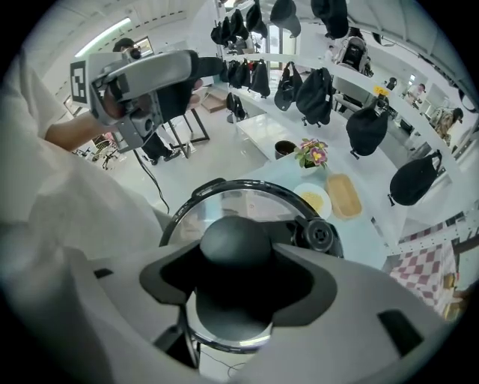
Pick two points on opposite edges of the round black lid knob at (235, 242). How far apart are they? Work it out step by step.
Actual size: about 3.6 cm
Edges: (235, 216), (235, 267)
Apparent size = 267 - 216 = 51 px
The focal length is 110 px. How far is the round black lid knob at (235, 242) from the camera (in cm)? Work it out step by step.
Depth = focal length * actual size / apparent size = 110 * 3.6 / 51 = 7.8 cm
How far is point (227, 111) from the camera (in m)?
2.140
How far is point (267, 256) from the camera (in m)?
0.070
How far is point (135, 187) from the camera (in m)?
1.419
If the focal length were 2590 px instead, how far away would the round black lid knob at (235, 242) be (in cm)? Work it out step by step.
Depth = focal length * actual size / apparent size = 2590 * 3.6 / 51 = 182.8 cm
